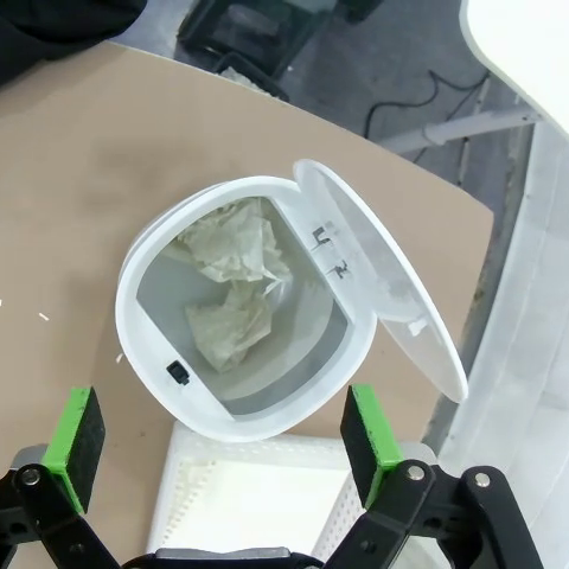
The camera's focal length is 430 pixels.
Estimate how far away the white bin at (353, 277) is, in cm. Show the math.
Actual size ≈ 13.5 cm
Opposite edges: (240, 179), (309, 415)
Size in pixels = sqrt((309 - 240)^2 + (415 - 179)^2) = 246 px
Depth = focal length * actual size / size in pixels = 430 * 13.5 / 246 = 23.6 cm
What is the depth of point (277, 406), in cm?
24.5
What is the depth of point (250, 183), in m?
0.209
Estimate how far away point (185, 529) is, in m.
0.349
